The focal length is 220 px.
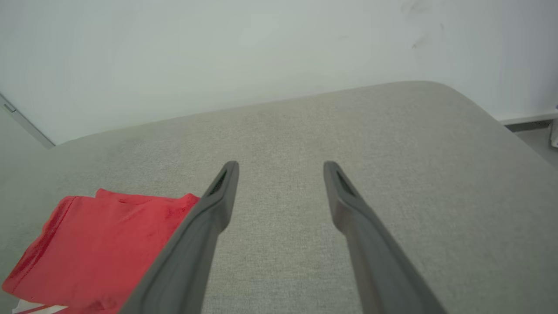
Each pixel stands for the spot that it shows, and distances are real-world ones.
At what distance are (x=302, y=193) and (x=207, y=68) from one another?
20.89 inches

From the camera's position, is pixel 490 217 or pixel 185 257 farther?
pixel 490 217

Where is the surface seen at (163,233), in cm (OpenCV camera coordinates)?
(-13.9, 9.9, 25.5)

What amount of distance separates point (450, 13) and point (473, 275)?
619 millimetres

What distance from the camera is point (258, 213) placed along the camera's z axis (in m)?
0.26

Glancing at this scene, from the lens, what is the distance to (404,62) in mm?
590

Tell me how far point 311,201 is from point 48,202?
472 mm

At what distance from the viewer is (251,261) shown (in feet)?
0.74

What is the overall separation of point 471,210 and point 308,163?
0.19 meters

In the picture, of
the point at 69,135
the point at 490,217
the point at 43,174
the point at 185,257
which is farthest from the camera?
the point at 69,135

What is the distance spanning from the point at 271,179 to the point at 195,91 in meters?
0.52

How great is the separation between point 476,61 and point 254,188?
723 millimetres

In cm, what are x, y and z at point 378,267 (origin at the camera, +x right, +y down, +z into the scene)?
(2.8, 3.2, 5.8)

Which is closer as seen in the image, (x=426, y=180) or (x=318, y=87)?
(x=426, y=180)

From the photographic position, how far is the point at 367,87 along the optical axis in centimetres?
48.0

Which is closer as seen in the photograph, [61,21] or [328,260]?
[328,260]

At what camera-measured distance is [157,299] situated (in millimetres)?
51

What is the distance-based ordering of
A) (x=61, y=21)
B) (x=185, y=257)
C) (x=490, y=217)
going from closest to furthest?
(x=185, y=257) → (x=490, y=217) → (x=61, y=21)

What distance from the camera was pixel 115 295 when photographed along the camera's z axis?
0.21 meters

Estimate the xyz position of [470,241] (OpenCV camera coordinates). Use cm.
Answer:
(18.9, 8.7, 19.9)

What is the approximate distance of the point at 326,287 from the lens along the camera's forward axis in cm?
19.7

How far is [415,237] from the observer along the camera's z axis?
211mm

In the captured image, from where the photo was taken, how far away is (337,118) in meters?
0.38
